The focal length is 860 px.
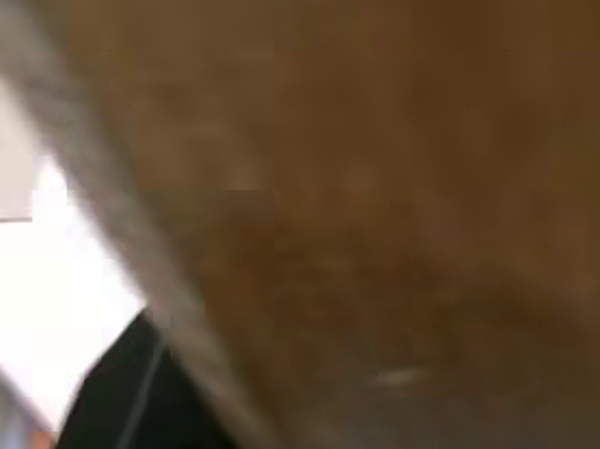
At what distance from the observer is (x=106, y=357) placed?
0.238 ft

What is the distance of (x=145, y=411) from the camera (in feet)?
0.218

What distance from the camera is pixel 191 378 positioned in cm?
6.2

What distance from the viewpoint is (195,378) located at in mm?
61

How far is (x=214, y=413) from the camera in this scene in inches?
2.51

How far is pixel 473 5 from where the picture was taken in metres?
0.043
